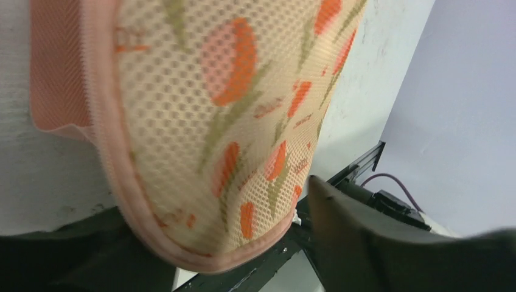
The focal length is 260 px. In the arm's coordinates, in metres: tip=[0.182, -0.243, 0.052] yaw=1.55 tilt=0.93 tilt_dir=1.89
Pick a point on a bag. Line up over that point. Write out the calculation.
Bag: pixel (188, 82)
Spot straight below the gripper: (247, 179)
Offset right in the picture ≈ -0.042 m
Offset up in the picture ≈ 0.073 m
Picture right, in the arm's axes = (cos(yaw), sin(yaw)) = (cos(1.55), sin(1.55)) = (0.021, 1.000)
Picture up, in the arm's axes = (-sin(yaw), cos(yaw)) = (-1.000, 0.021)
Move = offset right × picture right + offset up × picture up = -0.042 × (0.021, 1.000) + 0.073 × (-1.000, 0.021) = (-0.074, -0.040) m
New position = tip + move = (0.182, -0.243) + (-0.074, -0.040) = (0.108, -0.283) m
Length of the move = √((-0.074)² + (-0.040)²) = 0.084 m
Already lined up (within 0.02 m)? 0.084 ≥ 0.02, so no
